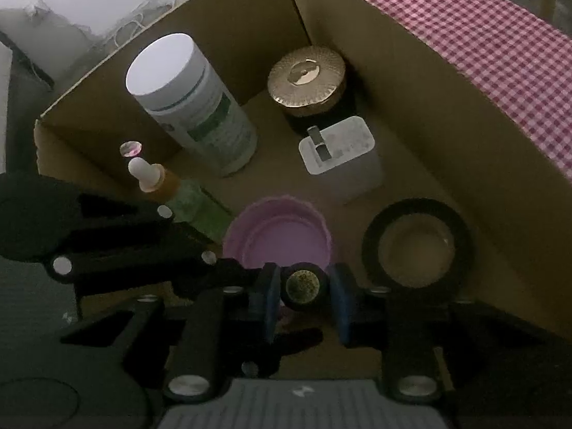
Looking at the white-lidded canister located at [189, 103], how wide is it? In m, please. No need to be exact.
around 0.05 m
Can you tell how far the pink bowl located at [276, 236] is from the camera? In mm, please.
around 263 mm
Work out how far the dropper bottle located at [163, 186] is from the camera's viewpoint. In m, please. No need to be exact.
around 0.23 m
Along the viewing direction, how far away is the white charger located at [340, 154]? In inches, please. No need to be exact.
around 9 in
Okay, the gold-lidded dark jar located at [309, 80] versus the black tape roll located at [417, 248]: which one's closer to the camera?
the black tape roll
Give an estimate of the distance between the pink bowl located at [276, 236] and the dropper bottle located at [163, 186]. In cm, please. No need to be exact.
around 8 cm
